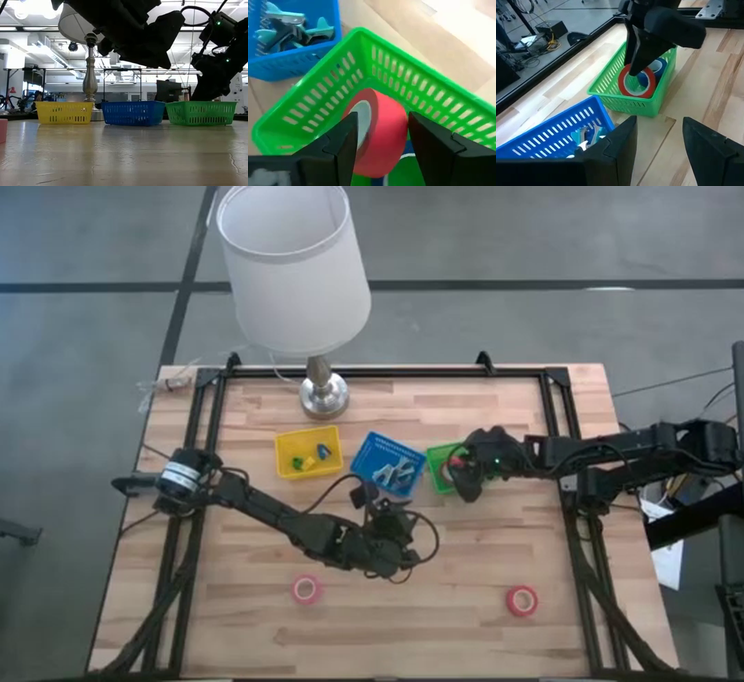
the green basket @ 632,98 forward distance from tips along the gripper's axis (inches) = 4.9
the green basket @ 632,98 horizontal side vs hand = left
